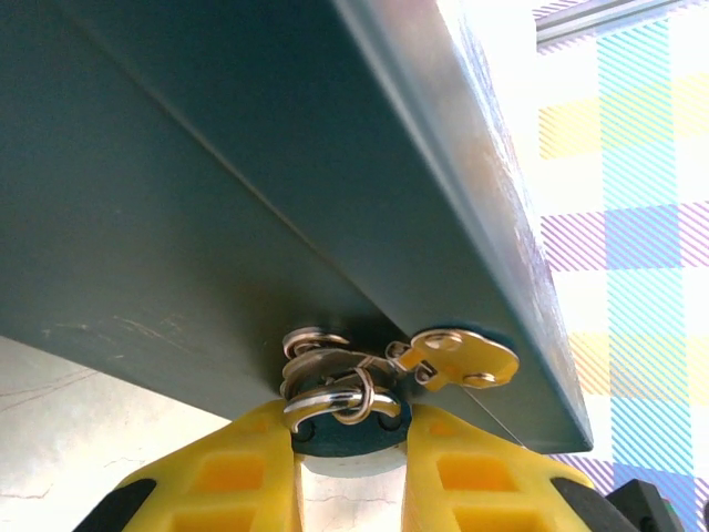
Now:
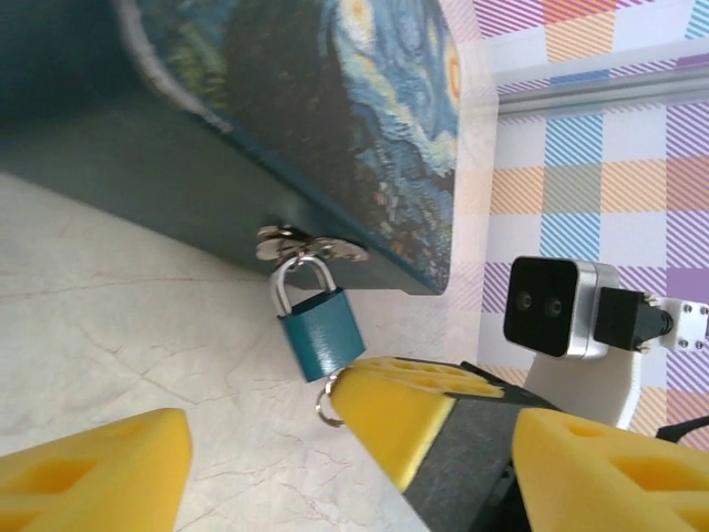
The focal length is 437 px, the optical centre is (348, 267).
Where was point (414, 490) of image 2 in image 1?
moved
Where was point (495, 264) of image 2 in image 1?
[552, 217]
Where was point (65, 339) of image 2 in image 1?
out of view
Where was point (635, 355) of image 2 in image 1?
moved
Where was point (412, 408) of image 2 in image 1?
out of view
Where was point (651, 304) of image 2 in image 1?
moved
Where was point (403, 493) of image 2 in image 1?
moved
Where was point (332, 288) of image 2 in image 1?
moved
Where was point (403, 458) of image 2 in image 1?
out of view
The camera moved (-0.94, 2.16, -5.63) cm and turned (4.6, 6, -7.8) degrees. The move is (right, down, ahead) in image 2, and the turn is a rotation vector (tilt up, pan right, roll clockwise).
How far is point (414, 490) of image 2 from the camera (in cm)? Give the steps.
Match in image 1: it moved, so can't triangulate
Depth ~ 13.9 cm
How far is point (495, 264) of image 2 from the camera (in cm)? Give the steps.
Match in image 1: (552, 217)
Lens distortion: small
Corrected for the turn = (552, 217) rotated by (-4.6, -6, 7.8) degrees = (500, 277)
Disparity in y = 277 - 264 = 13 px
Pixels from centre = 277 - 267 = 10 px
Depth = (focal length * move down - pixels from centre * move ahead) / disparity = (437 * 2.16 - 10 * (-5.63)) / 13 = (943.92 - (-56.3)) / 13 = 1000.22 / 13 = 76.9 cm
